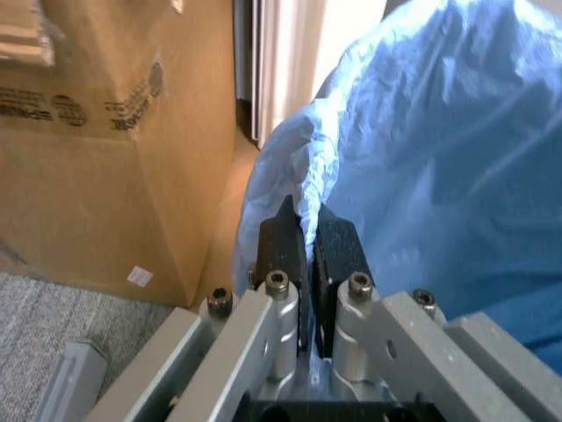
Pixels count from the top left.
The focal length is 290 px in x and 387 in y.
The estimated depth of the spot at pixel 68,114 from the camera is 0.264 m.
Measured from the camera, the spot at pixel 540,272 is 0.187 m away.
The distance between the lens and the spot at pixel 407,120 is 0.184 m.
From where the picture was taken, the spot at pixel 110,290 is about 0.491 m away.
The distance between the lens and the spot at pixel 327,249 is 0.101 m.
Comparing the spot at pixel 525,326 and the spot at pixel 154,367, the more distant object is the spot at pixel 525,326.
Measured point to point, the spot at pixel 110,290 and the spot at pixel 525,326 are 0.553 m apart.
